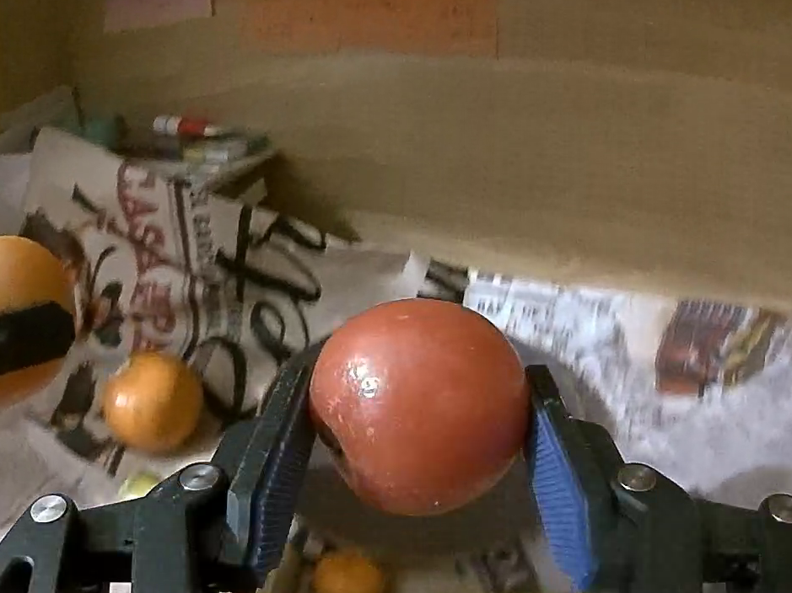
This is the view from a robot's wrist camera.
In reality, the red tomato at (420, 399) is 39 mm wide.
